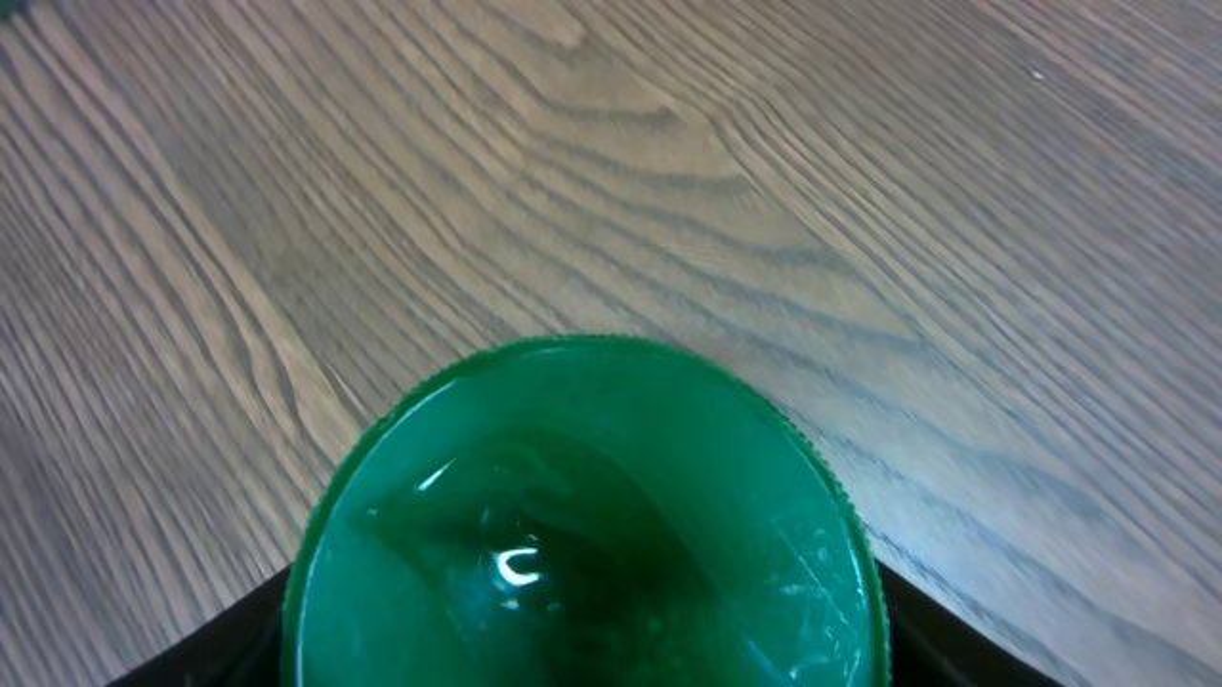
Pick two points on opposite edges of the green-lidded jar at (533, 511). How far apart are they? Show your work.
Real size: about 5.8 cm
Endpoints: (316, 511), (852, 511)
Apparent size = 852 - 316 = 536 px
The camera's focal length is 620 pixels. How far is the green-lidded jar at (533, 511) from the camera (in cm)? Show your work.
Distance from the camera = focal length * real size / apparent size = 620 * 5.8 / 536 = 6.7 cm
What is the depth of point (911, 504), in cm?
14.7
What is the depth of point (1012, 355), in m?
0.15
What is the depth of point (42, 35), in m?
0.20
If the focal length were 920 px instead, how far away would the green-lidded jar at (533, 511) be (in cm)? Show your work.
Distance from the camera = focal length * real size / apparent size = 920 * 5.8 / 536 = 10.0 cm
